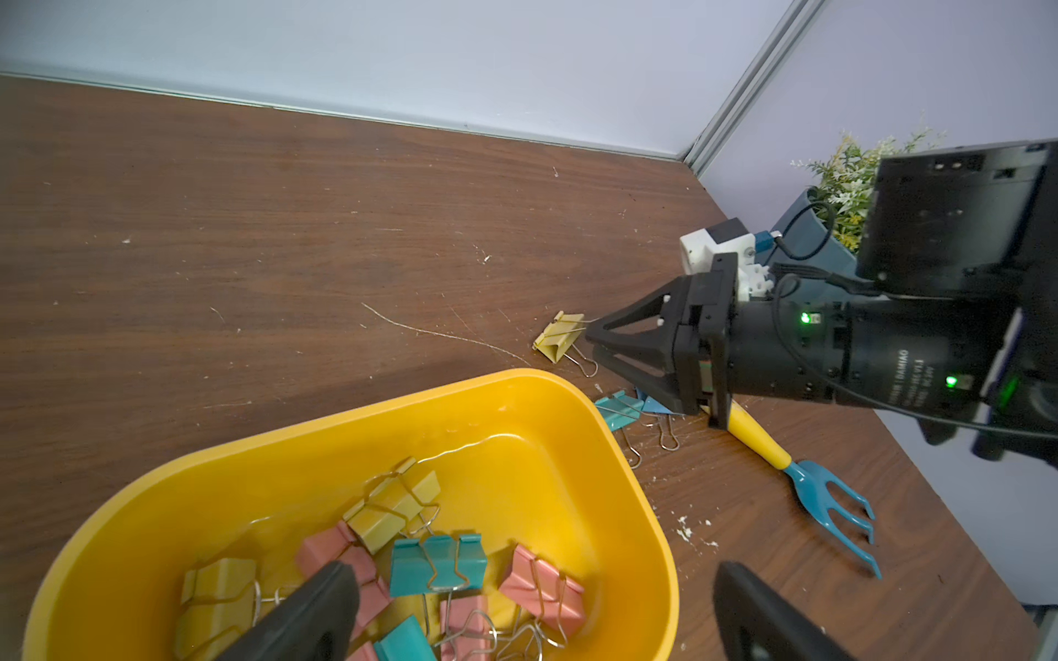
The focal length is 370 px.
Work out how long the teal binder clip near (438, 563) is. 5.1 centimeters
Camera distance of the yellow binder clip near (552, 342)? 33.0 centimeters
